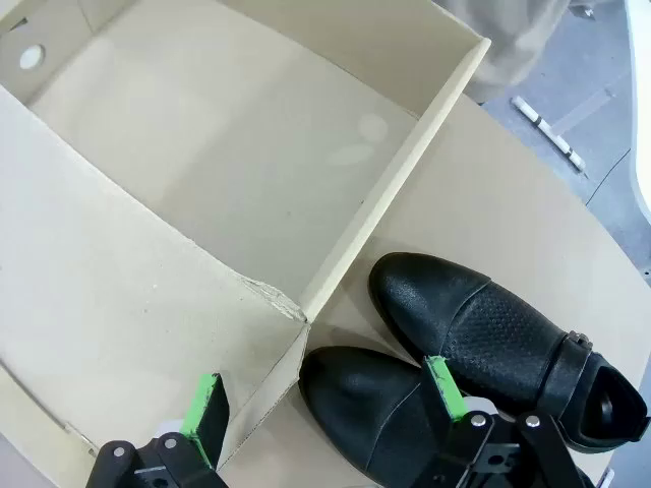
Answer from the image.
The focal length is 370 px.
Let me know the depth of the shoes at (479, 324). Approx. 23.3 centimetres.
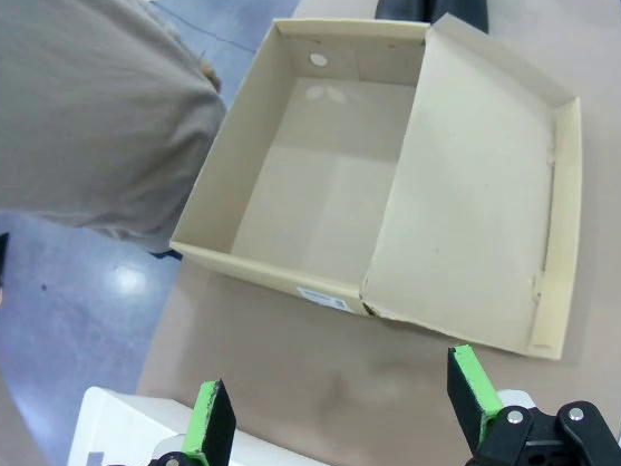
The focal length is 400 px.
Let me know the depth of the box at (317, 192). Approx. 52.5 centimetres.
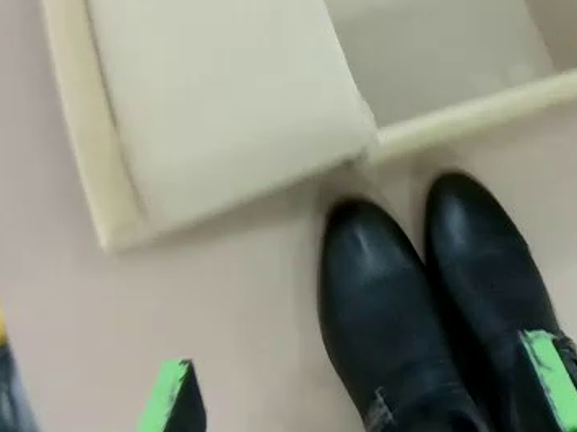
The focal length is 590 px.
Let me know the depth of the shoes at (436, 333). Approx. 40.1 centimetres.
